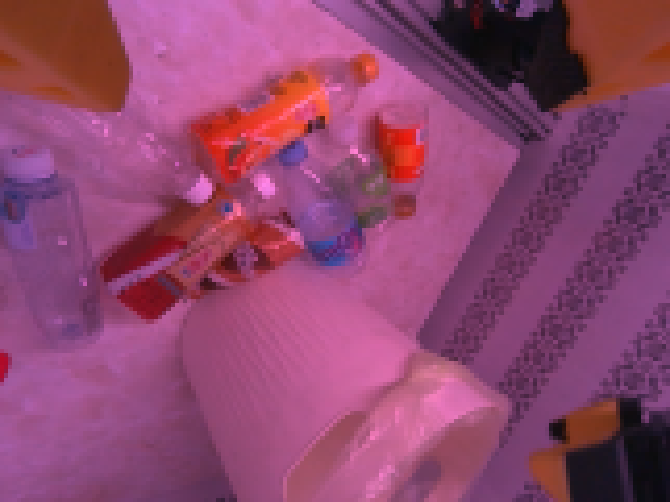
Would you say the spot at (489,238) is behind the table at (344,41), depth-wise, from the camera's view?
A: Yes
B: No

A

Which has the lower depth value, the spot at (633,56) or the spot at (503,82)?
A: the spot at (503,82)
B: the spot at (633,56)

B

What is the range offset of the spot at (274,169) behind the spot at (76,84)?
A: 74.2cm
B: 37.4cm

B

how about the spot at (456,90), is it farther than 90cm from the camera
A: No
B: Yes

A

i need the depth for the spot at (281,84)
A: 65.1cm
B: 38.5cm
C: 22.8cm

B

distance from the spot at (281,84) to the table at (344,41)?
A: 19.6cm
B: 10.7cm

B

